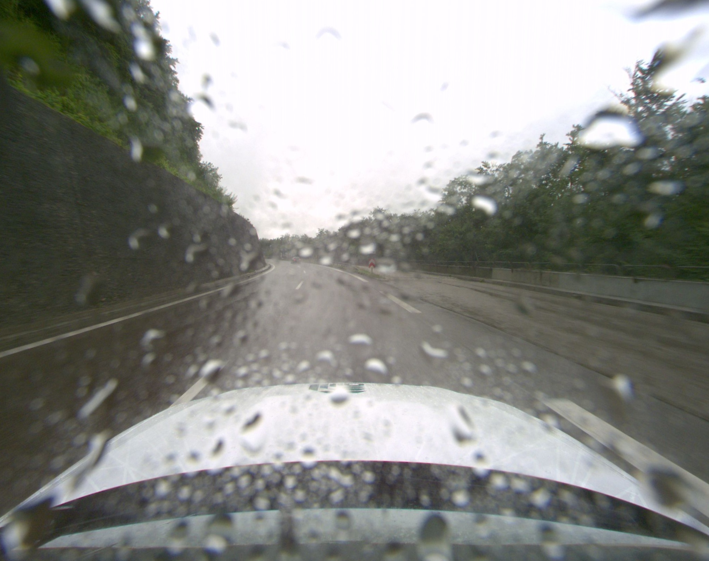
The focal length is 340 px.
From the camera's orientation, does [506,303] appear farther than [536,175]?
No

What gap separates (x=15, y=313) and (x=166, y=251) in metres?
8.30

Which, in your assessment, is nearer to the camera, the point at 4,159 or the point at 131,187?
the point at 4,159

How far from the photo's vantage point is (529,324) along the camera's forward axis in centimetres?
765

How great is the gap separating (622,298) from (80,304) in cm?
1712

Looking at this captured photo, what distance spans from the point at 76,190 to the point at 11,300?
4.32 m

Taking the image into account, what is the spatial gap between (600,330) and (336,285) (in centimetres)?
2072

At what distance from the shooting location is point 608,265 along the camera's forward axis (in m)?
20.1

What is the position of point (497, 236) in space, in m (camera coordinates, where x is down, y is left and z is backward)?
(-3.76, -11.86, -29.03)

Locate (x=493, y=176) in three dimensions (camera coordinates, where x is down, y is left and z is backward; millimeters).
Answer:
(-13019, -17301, -42883)

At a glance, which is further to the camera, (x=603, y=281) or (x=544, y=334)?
(x=603, y=281)

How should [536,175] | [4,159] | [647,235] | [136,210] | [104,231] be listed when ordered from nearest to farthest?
[4,159], [104,231], [136,210], [647,235], [536,175]

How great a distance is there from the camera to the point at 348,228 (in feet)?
87.4

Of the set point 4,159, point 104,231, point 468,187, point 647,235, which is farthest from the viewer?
point 468,187

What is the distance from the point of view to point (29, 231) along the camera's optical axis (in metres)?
7.89

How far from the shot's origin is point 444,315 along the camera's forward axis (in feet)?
28.5

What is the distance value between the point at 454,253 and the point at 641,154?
18.7 m

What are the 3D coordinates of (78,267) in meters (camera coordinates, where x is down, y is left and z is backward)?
(-0.37, 7.94, -9.18)

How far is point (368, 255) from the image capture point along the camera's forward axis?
88.2ft

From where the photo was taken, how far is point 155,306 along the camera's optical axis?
10.6 meters

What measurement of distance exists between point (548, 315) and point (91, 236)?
530 inches

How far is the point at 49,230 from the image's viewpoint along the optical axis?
8.50 meters

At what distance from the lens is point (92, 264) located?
32.4ft
